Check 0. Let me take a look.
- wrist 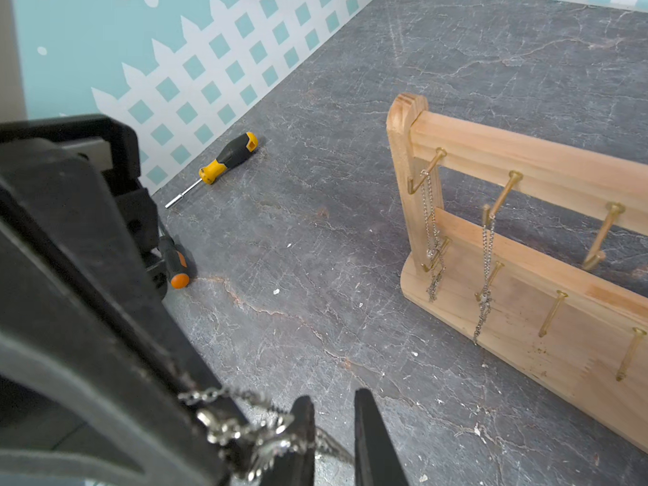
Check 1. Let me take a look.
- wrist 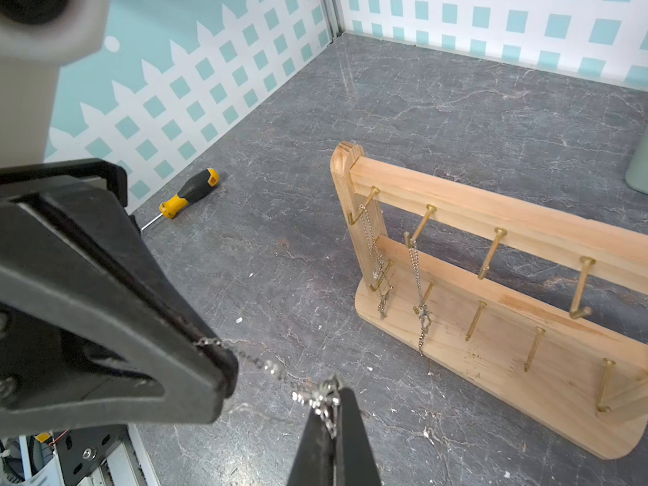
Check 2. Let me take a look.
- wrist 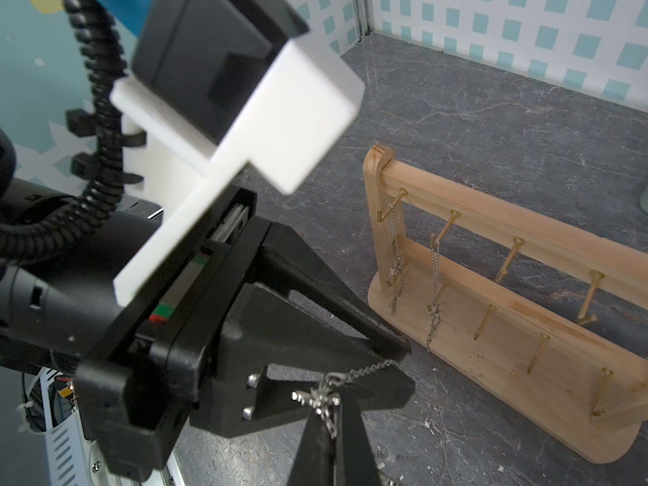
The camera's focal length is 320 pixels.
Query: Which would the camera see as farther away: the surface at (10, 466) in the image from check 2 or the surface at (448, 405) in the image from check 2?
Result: My answer is the surface at (10, 466) in the image from check 2.
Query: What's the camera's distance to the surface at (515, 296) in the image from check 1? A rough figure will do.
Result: About 233 mm.
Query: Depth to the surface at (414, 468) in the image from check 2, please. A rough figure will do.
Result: The camera is 284 mm from the surface at (414, 468) in the image from check 2.
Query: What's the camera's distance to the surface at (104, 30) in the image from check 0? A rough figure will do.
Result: Looks like 486 mm.
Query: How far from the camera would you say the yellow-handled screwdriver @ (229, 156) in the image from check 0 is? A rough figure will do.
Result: The camera is 513 mm from the yellow-handled screwdriver @ (229, 156) in the image from check 0.
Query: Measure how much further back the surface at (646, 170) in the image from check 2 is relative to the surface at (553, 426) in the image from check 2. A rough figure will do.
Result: Depth difference is 111 mm.
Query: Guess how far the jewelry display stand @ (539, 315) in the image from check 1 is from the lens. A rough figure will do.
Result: About 222 mm from the camera.
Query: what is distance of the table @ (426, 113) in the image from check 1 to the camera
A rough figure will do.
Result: Close to 501 mm.
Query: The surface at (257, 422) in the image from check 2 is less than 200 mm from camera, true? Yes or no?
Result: yes
